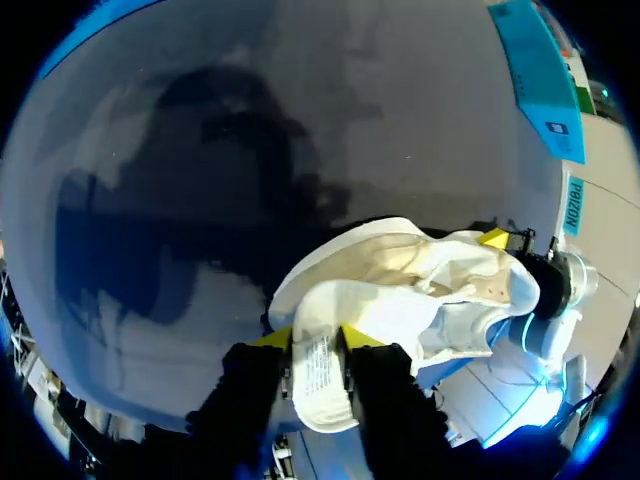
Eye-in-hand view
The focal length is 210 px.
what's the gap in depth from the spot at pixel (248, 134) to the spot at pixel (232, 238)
around 2.2 centimetres

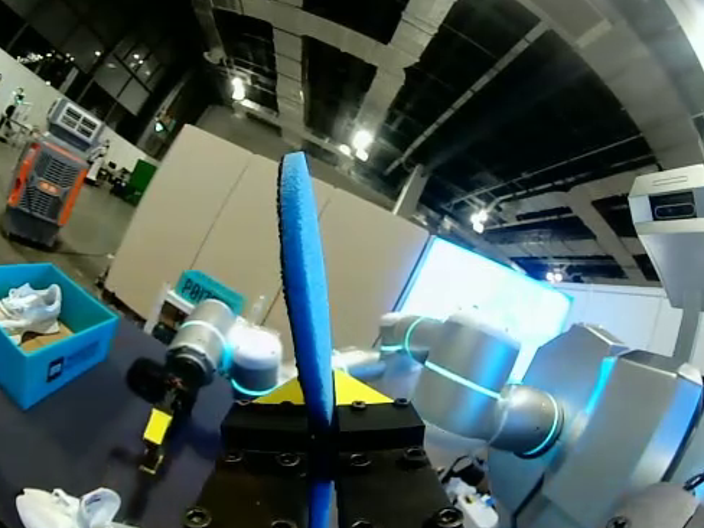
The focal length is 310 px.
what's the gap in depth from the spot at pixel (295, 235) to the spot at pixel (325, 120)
around 645.5 centimetres

